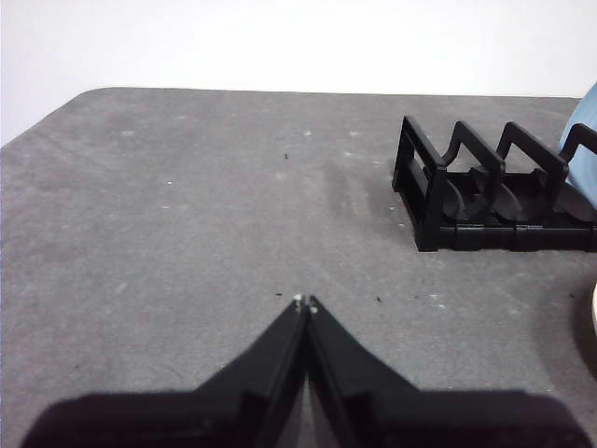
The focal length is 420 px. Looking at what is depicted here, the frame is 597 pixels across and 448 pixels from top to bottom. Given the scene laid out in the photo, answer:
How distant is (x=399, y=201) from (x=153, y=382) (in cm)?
28.3

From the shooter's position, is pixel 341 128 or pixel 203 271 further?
pixel 341 128

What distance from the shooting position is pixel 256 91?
0.743 meters

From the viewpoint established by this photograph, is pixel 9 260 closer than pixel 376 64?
Yes

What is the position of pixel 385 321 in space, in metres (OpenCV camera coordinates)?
(0.054, 0.066, 0.288)

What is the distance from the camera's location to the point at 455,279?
328 millimetres

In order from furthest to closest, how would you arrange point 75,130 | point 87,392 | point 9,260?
1. point 75,130
2. point 9,260
3. point 87,392

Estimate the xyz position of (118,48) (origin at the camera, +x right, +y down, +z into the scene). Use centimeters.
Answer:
(-31.2, -29.4, 71.0)

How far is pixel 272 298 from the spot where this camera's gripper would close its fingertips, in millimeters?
175

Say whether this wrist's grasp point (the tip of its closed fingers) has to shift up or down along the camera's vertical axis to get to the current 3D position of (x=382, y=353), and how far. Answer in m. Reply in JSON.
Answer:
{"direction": "down", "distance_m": 0.054}

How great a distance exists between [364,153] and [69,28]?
0.537 m

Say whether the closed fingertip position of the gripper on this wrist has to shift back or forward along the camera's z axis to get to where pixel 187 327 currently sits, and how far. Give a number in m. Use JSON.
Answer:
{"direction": "forward", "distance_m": 0.146}

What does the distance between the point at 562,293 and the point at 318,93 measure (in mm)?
536

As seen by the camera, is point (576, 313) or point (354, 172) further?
point (354, 172)

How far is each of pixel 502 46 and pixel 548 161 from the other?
1.535 ft

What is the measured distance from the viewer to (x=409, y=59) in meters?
0.732

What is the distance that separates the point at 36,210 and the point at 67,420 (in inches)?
15.91

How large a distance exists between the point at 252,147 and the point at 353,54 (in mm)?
313

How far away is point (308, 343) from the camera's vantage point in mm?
109

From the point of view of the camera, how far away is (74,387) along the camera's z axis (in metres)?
0.239

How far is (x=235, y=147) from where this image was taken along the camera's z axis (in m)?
0.528

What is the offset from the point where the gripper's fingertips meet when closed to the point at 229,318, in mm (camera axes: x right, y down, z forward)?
(-51, 37, 153)

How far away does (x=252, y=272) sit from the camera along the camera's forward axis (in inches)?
12.89

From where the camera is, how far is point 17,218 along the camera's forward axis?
1.247ft

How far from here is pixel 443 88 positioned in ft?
2.489

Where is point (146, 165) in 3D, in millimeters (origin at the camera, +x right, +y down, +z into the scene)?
(-179, -66, 479)

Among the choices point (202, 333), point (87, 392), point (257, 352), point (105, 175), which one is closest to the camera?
point (257, 352)
